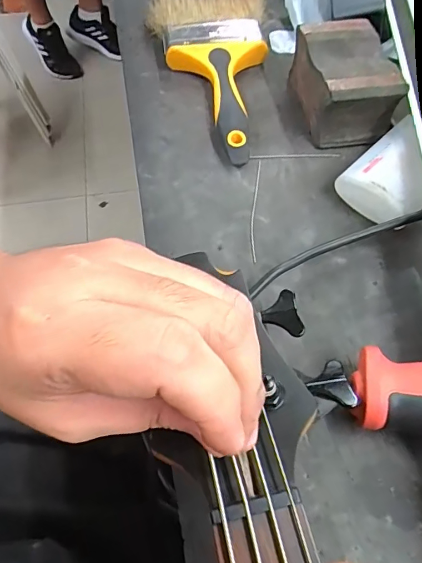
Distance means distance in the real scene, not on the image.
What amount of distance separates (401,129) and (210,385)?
1.061 feet

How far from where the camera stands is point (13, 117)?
157.2 cm

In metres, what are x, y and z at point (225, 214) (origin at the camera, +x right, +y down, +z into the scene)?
(0.011, -0.053, 0.349)

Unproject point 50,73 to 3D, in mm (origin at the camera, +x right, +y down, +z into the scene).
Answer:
(-595, -769, 1630)

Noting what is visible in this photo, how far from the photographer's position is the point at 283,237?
1.113ft

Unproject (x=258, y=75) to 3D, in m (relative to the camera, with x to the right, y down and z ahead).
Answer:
(0.048, -0.207, 0.444)

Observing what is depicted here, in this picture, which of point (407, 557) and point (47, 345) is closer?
point (47, 345)

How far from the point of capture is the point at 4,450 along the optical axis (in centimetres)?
43.3

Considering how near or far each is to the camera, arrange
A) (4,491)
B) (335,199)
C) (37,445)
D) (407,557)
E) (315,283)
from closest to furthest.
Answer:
(407,557) < (315,283) < (335,199) < (4,491) < (37,445)

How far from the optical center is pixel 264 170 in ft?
1.220

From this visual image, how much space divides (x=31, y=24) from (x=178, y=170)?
5.037 ft

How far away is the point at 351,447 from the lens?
0.259 m

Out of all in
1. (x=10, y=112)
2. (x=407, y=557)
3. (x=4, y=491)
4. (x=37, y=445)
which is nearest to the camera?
(x=407, y=557)

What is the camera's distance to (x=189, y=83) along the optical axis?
1.430 feet

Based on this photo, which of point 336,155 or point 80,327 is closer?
point 80,327

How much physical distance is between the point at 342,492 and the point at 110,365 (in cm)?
18.5

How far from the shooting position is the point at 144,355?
0.124m

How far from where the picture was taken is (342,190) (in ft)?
1.124

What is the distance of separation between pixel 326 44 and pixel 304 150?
0.296 ft

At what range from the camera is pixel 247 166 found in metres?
0.371

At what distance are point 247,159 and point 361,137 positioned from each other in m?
0.102

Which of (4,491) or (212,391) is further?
(4,491)

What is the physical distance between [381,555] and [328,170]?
277 mm
